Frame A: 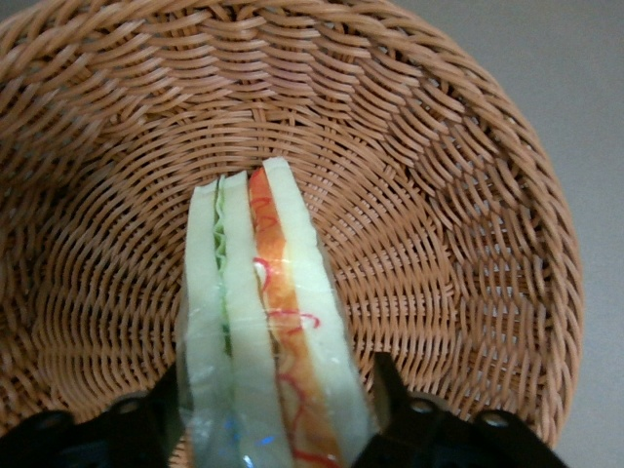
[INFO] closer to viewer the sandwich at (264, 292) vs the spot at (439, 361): The sandwich at (264, 292).
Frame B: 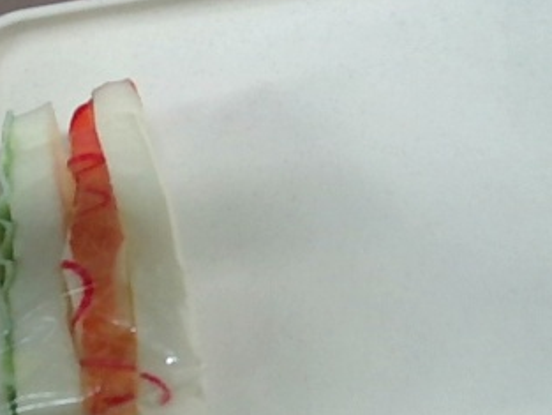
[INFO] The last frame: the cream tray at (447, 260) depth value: 24.7 centimeters.
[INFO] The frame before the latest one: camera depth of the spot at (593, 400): 22.8 centimeters.
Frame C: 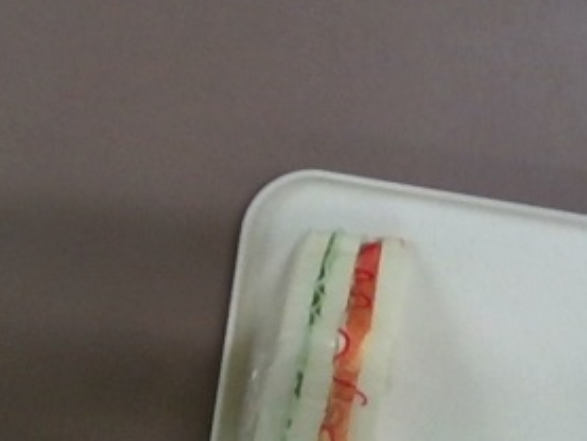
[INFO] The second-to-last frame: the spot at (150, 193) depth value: 13.7 centimeters.
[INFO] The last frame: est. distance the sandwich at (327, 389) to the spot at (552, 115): 17.1 centimeters.
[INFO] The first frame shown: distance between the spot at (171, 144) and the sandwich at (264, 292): 10.0 centimeters.
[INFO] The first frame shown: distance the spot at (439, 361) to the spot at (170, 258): 15.2 centimeters.
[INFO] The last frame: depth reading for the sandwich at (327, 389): 40.2 centimeters.
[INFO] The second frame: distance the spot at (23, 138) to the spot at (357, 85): 12.6 centimeters.
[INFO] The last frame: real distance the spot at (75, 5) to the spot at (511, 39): 20.8 centimeters.
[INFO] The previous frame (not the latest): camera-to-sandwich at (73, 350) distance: 11.7 centimeters.
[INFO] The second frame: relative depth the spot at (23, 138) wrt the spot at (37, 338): 2.1 centimeters.
